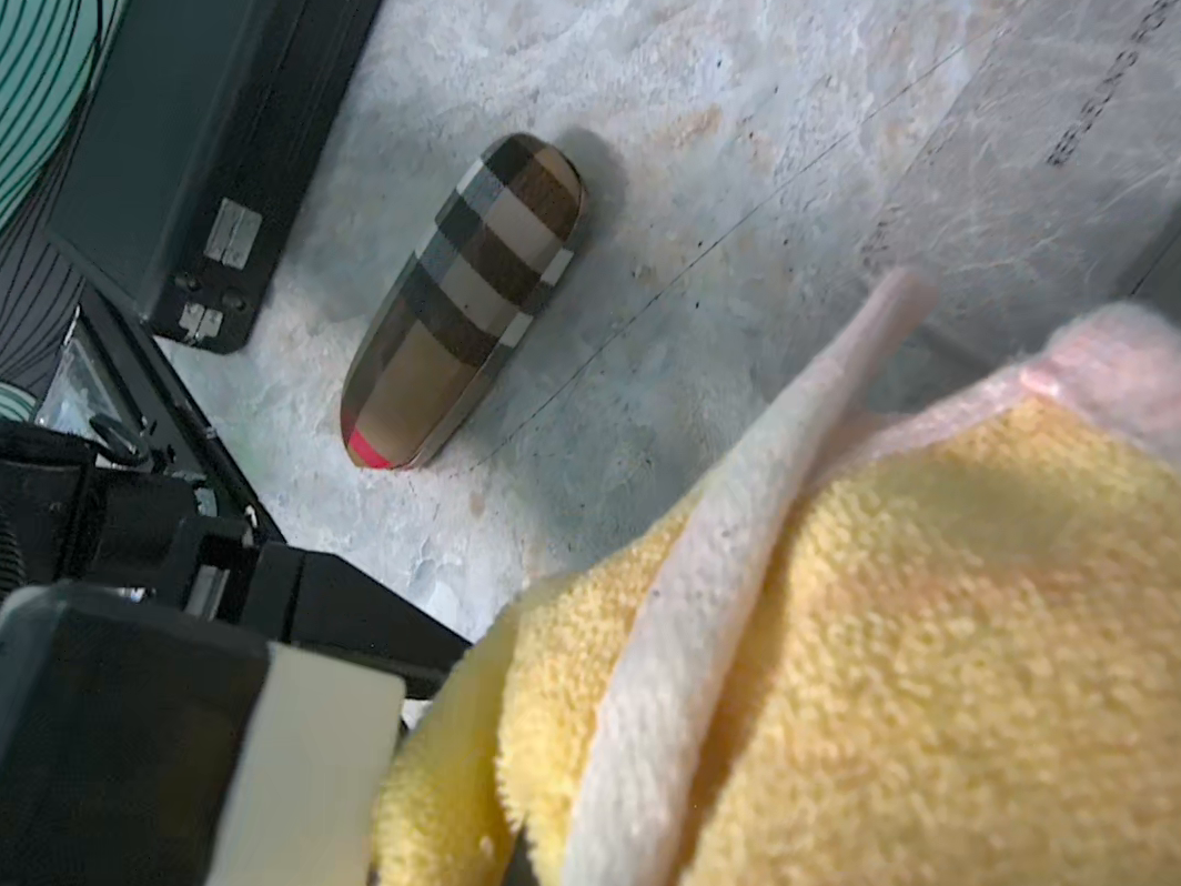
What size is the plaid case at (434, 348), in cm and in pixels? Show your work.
True span ≈ 15.9 cm
Opposite edges: (360, 465), (560, 152)
Span in pixels = √((560 - 360)² + (465 - 152)²) = 371 px
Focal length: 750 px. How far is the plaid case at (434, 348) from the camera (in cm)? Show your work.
Distance = focal length · true span / span in pixels = 750 · 15.9 / 371 = 32.1 cm
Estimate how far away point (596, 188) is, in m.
0.341
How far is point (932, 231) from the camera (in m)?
0.215
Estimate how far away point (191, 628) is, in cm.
9.2
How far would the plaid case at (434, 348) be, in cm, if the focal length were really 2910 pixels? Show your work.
Distance = focal length · true span / span in pixels = 2910 · 15.9 / 371 = 124.7 cm
